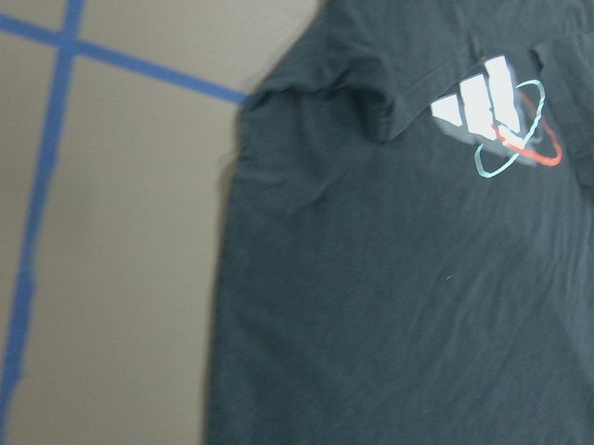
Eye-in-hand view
I'd like to know which is nearer the camera: the point at (190, 400) or the point at (314, 69).

The point at (190, 400)

Depth estimate for the point at (110, 146), please.

26.6 centimeters

For this image, determine the depth of the point at (110, 216).

26.3 centimeters

Depth to the point at (128, 195), please.

26.9 centimeters

